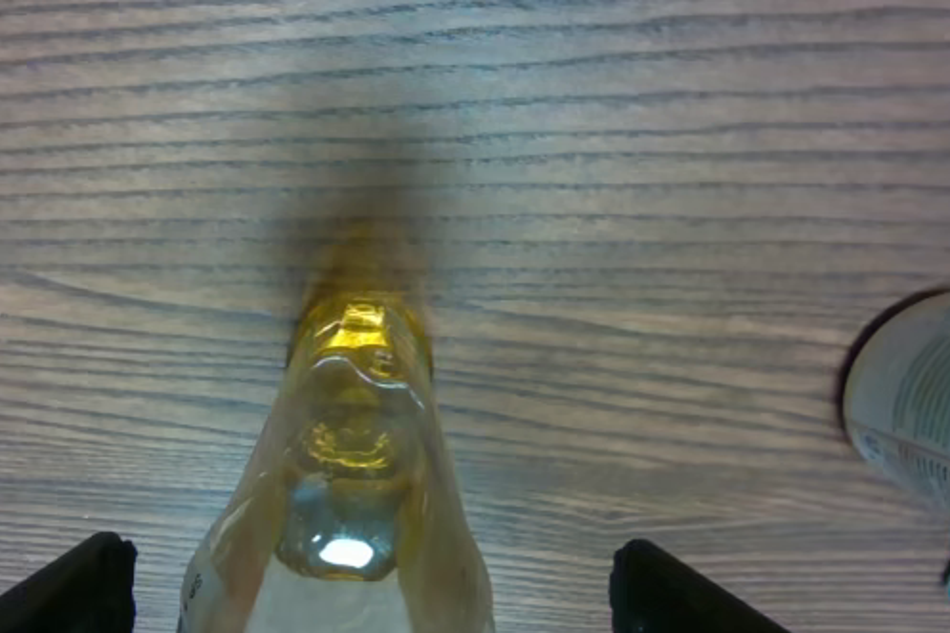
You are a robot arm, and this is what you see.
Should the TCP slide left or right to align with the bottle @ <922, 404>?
Right
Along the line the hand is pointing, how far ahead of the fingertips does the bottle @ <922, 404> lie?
78 millimeters
